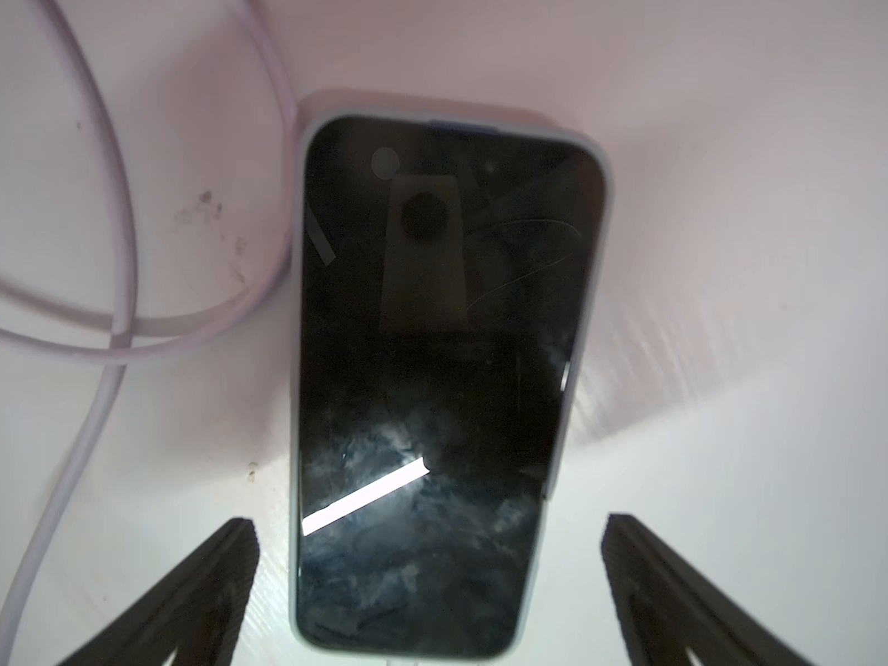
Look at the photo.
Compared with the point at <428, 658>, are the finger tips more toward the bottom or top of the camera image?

top

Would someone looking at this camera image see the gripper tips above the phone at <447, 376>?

no

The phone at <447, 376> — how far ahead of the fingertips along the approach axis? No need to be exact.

0.02 meters

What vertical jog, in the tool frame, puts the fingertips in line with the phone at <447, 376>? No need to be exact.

up 0.03 meters

